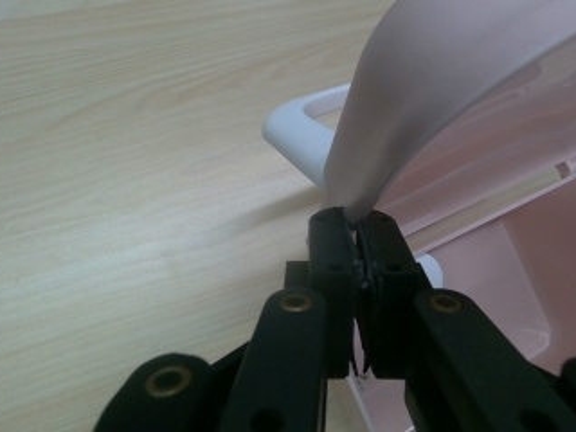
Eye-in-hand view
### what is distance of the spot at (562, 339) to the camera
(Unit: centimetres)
33.1

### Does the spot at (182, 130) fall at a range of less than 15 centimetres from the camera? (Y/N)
N

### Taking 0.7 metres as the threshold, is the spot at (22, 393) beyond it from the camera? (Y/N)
N

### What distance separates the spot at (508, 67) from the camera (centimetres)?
6.6

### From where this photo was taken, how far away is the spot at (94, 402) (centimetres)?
29.2

